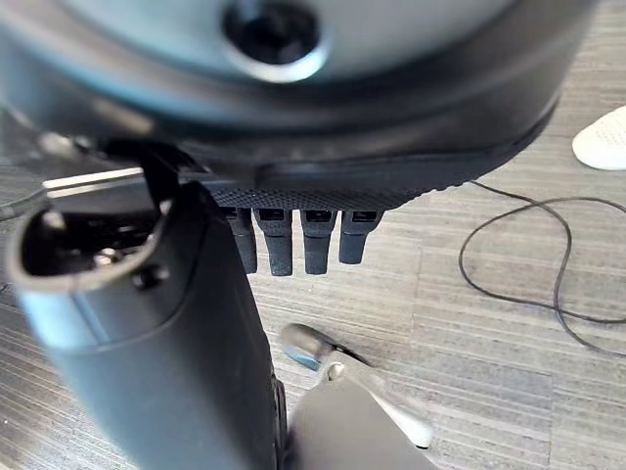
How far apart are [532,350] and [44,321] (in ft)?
2.250

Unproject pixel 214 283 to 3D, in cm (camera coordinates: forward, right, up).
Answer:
(5.3, -1.7, -0.7)

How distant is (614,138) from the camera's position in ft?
1.996

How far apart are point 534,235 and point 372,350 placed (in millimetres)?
413

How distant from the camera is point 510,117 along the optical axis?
0.183 feet

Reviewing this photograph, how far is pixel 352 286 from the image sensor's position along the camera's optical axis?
0.680 meters

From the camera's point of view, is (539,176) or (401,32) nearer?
(401,32)

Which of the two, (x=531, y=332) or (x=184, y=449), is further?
(x=531, y=332)

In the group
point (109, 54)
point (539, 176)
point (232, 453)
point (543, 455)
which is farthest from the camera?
point (539, 176)

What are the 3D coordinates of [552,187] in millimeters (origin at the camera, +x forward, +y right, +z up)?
(644, 525, 126)

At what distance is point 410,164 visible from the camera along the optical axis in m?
0.061

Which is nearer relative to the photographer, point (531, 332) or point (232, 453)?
point (232, 453)

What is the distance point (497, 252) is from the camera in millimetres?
620

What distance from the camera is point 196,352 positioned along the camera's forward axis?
0.048 metres

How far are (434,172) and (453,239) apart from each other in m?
0.658

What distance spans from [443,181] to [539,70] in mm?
25

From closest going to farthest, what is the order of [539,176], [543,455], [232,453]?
[232,453]
[543,455]
[539,176]

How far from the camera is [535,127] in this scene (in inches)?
2.41

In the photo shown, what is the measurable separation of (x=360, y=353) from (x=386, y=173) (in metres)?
0.618

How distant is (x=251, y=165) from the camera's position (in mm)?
55

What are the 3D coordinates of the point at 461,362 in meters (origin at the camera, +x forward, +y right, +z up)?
(0.564, 0.285, -0.224)

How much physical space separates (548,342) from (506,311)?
80 millimetres

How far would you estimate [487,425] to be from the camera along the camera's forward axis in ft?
1.735
